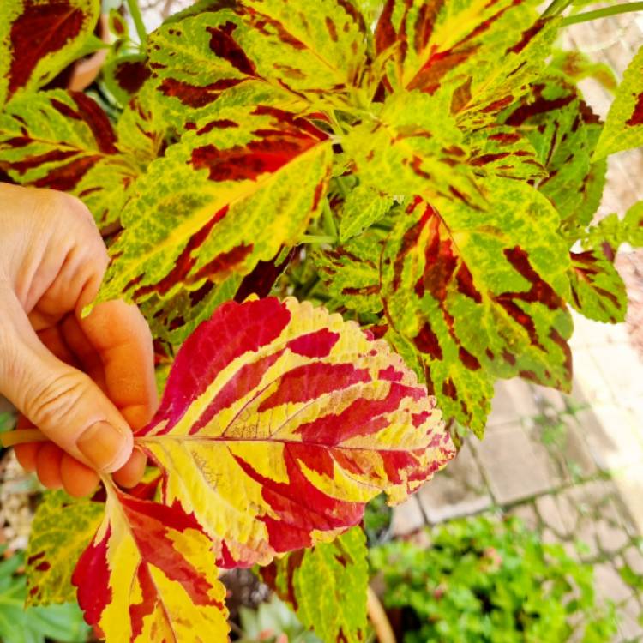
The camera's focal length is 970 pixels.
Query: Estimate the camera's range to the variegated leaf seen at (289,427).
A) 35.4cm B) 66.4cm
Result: A)
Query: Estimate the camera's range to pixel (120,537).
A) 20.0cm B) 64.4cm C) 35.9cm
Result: C)
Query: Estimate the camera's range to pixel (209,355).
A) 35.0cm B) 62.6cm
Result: A)
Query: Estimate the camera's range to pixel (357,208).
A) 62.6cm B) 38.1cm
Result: B)
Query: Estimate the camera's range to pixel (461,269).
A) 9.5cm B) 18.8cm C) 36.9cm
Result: C)
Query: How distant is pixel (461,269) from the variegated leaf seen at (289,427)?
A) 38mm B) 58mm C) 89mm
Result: C)
